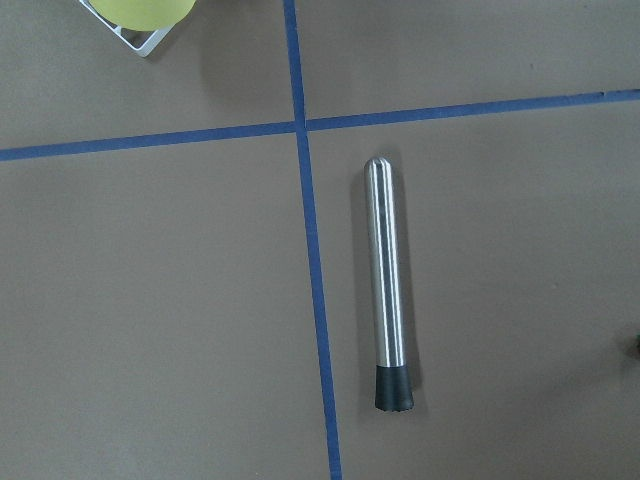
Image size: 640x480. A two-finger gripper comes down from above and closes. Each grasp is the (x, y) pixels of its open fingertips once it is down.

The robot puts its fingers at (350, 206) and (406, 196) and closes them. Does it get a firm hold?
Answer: No

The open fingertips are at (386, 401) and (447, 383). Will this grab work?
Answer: No

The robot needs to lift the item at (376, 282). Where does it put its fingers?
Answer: [[357, 282], [411, 280]]

